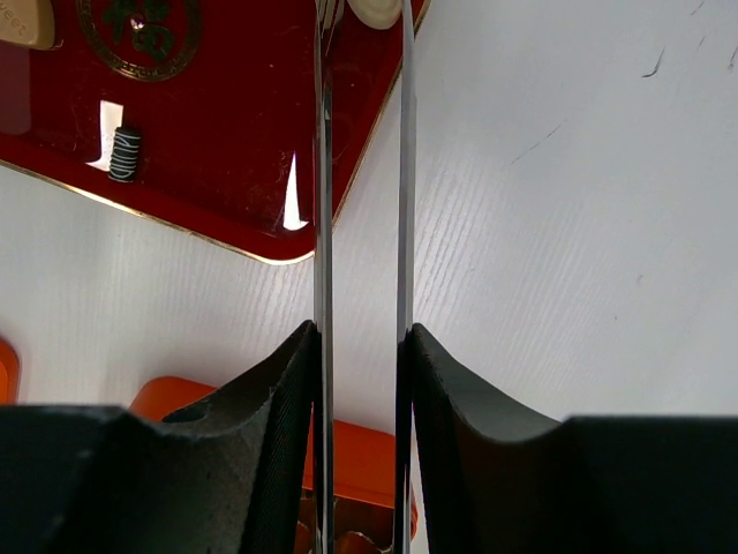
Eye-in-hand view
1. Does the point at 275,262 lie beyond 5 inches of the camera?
yes
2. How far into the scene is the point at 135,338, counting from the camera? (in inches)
10.6 inches
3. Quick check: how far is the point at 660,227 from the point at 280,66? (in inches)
9.2 inches
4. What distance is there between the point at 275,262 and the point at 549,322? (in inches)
6.9 inches
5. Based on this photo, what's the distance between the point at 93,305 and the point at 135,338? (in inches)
1.2 inches
